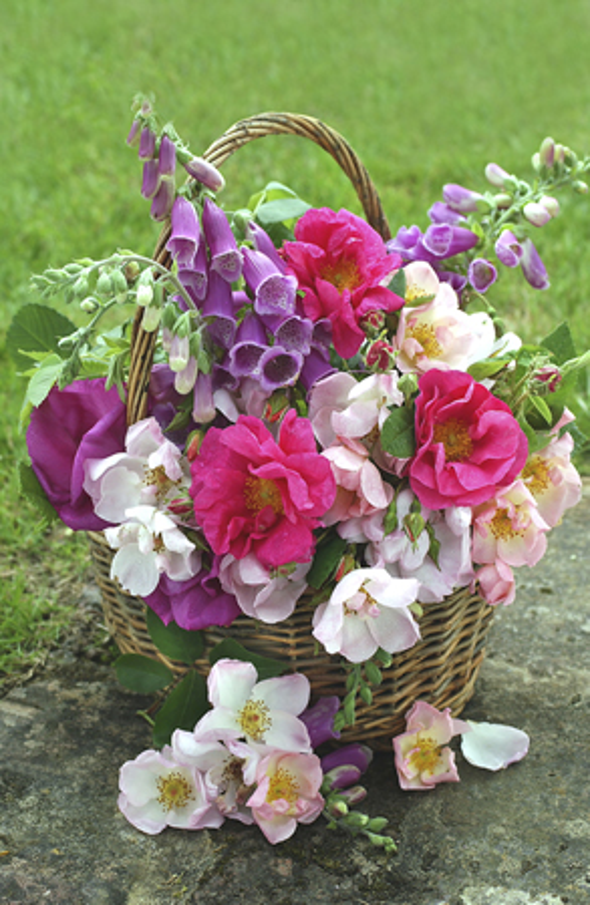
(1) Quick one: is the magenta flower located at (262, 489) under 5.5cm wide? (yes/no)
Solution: No.
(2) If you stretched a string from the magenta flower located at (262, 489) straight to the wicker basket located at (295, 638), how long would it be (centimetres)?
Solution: 9.0cm.
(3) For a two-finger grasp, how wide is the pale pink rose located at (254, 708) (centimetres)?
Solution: 5.2cm.
